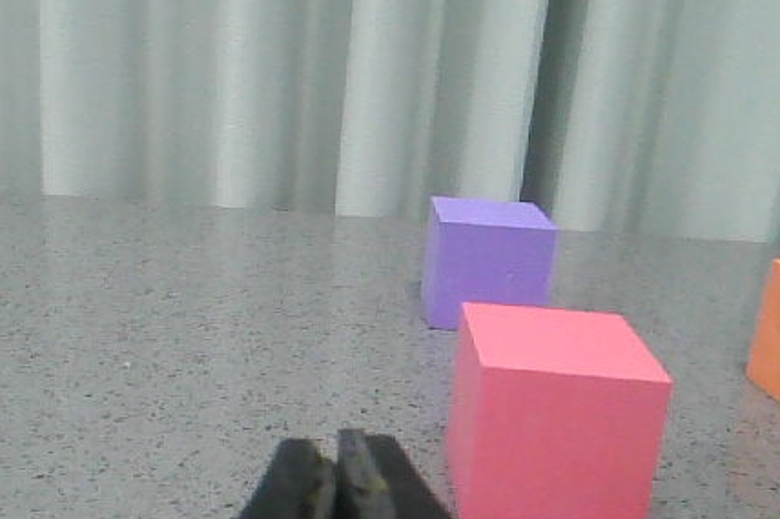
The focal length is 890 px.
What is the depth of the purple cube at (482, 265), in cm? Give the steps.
Actual span ~ 6.6 cm
Edges: (425, 261), (550, 270)
Apparent span = sqrt((550 - 425)**2 + (270 - 261)**2) = 125 px
Depth = focal length * actual span / apparent span = 890 * 6.6 / 125 = 47.0 cm
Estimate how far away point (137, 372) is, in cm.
39.9
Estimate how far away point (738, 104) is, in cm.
69.9
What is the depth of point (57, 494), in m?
0.30
